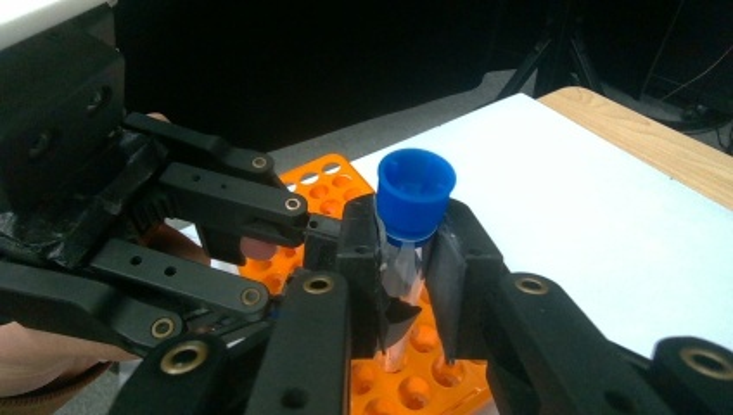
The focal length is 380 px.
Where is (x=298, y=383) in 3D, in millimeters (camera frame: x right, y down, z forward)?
(-9, 22, 47)

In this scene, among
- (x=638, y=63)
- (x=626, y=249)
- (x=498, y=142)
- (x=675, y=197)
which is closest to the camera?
(x=626, y=249)

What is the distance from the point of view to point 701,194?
1.089 feet

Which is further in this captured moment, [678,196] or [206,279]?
[678,196]

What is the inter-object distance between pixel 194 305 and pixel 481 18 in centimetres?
135.9

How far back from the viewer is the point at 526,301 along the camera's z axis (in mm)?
64

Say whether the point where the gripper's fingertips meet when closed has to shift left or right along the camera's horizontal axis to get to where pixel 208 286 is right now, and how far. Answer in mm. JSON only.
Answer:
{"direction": "left", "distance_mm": 53}

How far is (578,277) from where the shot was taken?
0.292 metres

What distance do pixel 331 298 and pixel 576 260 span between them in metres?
0.298

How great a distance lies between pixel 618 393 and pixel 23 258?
0.139 meters

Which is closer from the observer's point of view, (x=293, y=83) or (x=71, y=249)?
(x=71, y=249)

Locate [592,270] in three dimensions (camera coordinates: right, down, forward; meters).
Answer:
(0.178, 0.050, 0.294)

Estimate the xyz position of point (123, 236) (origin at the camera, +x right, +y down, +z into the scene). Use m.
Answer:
(-0.081, 0.010, 0.124)

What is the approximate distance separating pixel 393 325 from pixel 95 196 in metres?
0.101

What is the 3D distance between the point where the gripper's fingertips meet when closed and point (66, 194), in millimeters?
102

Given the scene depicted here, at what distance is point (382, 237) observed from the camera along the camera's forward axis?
0.290ft

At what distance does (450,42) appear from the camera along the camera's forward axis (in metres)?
1.236

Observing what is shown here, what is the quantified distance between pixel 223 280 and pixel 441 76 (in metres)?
1.329

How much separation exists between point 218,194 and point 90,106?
0.151ft

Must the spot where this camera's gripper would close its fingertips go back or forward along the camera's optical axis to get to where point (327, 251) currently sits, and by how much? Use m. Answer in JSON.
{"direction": "forward", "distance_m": 0.021}

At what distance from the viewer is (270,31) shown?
1.019 m

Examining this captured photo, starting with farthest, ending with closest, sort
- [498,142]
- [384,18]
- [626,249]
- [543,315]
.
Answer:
[384,18] > [498,142] > [626,249] > [543,315]

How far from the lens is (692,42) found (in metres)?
1.105

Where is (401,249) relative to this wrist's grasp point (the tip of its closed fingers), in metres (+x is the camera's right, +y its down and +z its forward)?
(0.000, 0.003, -0.024)

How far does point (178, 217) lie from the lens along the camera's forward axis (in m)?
0.142

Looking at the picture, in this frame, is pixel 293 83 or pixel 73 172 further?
pixel 293 83

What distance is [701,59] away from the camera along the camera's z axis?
3.656 feet
